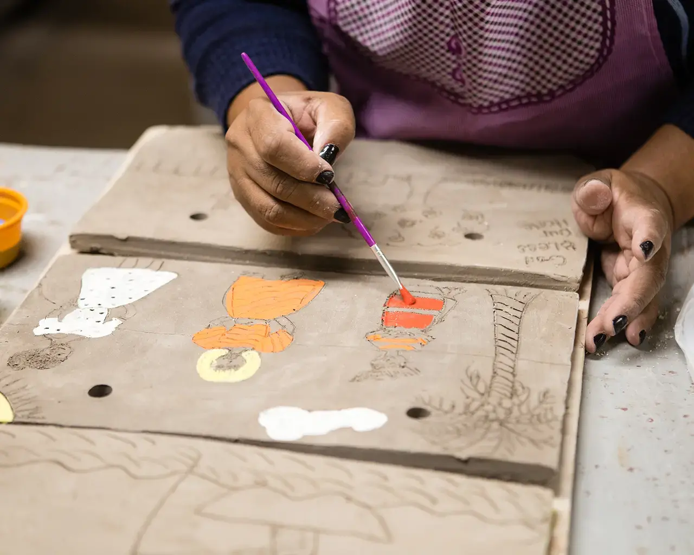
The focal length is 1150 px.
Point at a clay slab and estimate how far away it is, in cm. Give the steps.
Pixel: (383, 193)
Edges: (100, 202), (574, 223)
Span in the image = √((574 - 100)² + (223 - 202)²) = 474 px
Physical span ≈ 28.6 cm
Depth = focal length · physical span / span in the image = 1150 · 28.6 / 474 = 69.4 cm
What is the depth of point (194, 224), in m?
0.685
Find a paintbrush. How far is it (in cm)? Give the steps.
Pixel: (334, 187)
Edges: (243, 54), (411, 304)
Span in the image = √((411 - 243)² + (304 - 54)²) = 301 px
Physical span ≈ 16.8 cm
Depth = focal length · physical span / span in the image = 1150 · 16.8 / 301 = 64.2 cm
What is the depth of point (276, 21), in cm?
76.3
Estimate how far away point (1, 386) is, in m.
0.573
